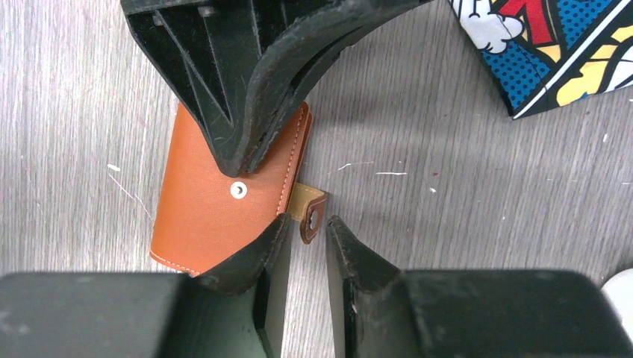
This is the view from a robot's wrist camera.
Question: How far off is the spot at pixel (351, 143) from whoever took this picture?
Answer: 0.183 m

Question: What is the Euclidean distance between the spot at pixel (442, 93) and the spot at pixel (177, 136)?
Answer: 0.144 m

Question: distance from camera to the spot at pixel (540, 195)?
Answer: 0.173 m

